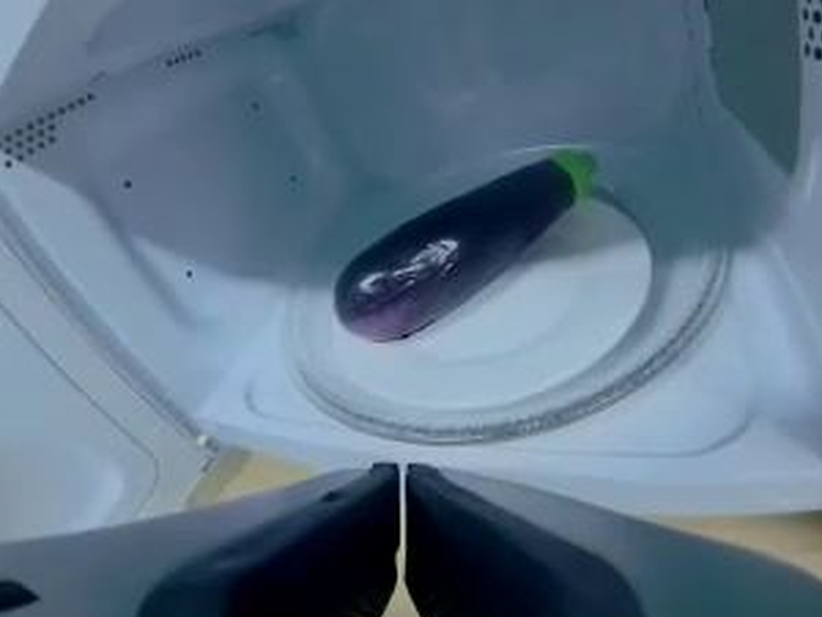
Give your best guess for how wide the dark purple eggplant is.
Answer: 4.1 cm
